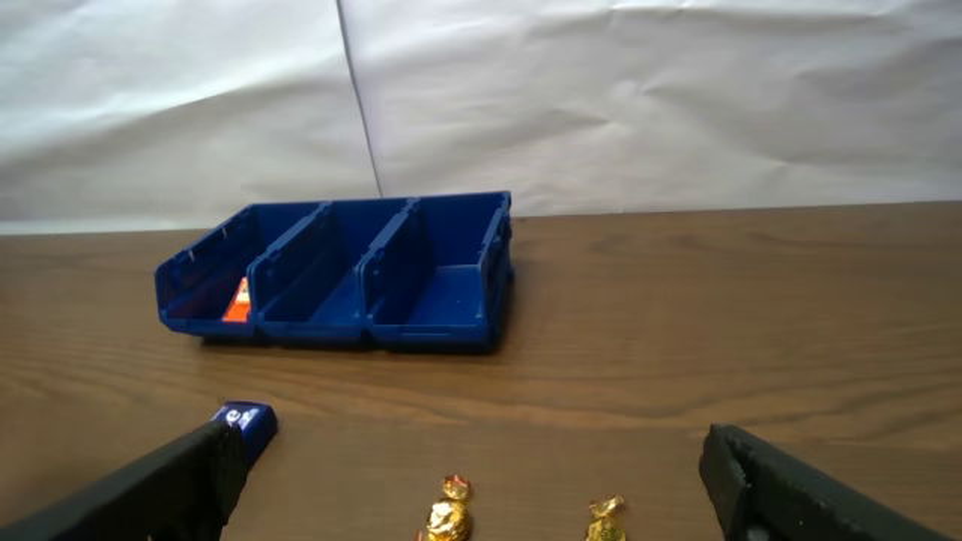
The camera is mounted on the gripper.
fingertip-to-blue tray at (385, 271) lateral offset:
8.2 centimeters left.
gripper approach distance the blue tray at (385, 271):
28.5 centimeters.
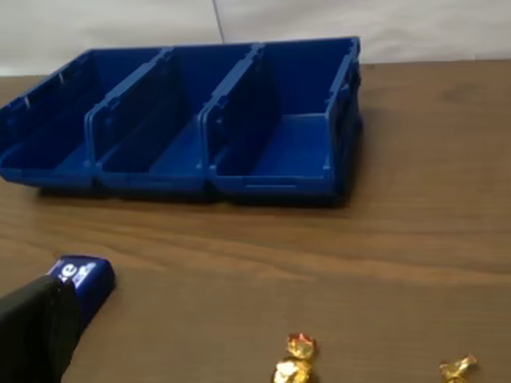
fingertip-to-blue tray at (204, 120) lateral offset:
9.3 centimeters left.
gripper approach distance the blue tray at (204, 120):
26.5 centimeters.
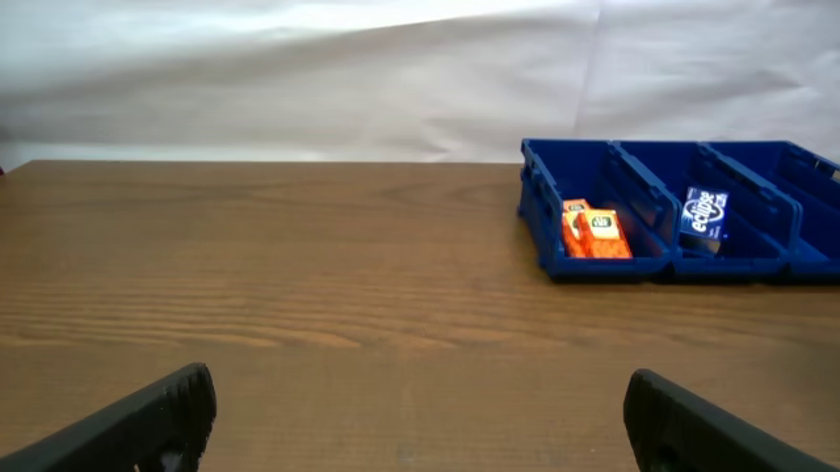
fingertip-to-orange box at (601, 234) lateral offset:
15.4 centimeters right.
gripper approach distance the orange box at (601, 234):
28.4 centimeters.
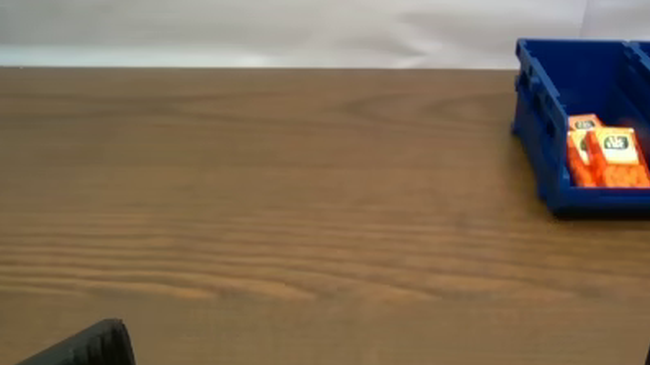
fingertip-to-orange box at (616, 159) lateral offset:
15.4 centimeters right.
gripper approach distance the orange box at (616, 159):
28.3 centimeters.
